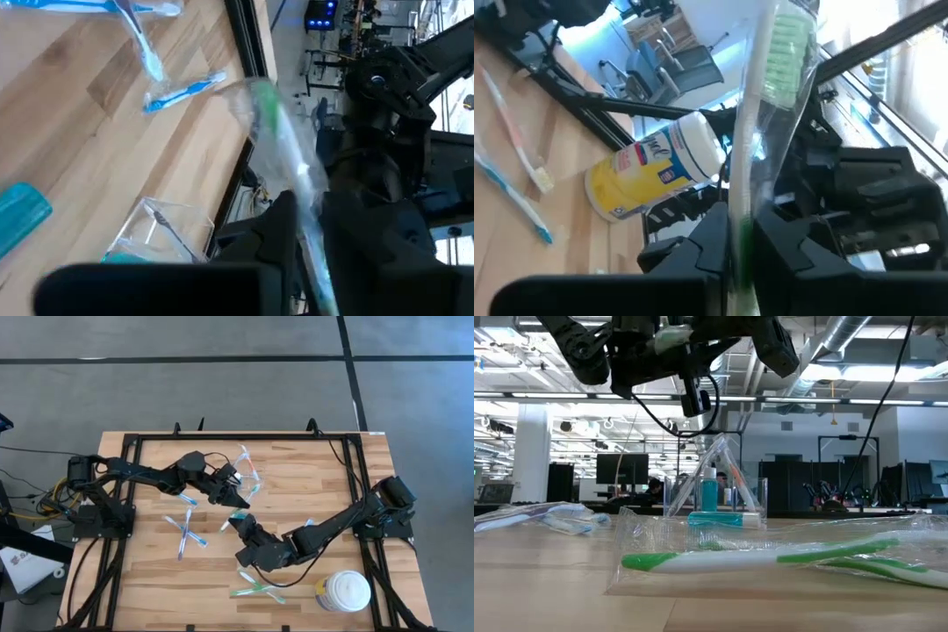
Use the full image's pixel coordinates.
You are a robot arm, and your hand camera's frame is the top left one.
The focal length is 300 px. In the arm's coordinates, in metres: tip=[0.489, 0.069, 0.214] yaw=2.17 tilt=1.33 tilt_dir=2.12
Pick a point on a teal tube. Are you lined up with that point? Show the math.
Teal tube: at (15, 219)
Where the gripper would land, going straight down: (308, 203)
Error right in the picture: about 0.026 m (measured in the arm's xy plane; from this camera angle, the point appears left of the landing spot)
Error up in the picture: about -0.063 m
Picture right, in the arm's axes = (cos(yaw), sin(yaw)) = (cos(2.17), sin(2.17)) = (-0.564, 0.826)
Picture up, in the arm's axes = (-sin(yaw), cos(yaw)) = (-0.826, -0.564)
Move = error right * picture right + error up * picture up = 0.026 * (-0.564, 0.826) + (-0.063) * (-0.826, -0.564) = (0.037, 0.057) m
Goal = tip + move = (0.489, 0.069) + (0.037, 0.057) = (0.526, 0.126) m
Distance to move = sqrt(0.037^2 + 0.057^2) = 0.068 m
Lined up (within 0.02 m)? 0.068 >= 0.02, so no
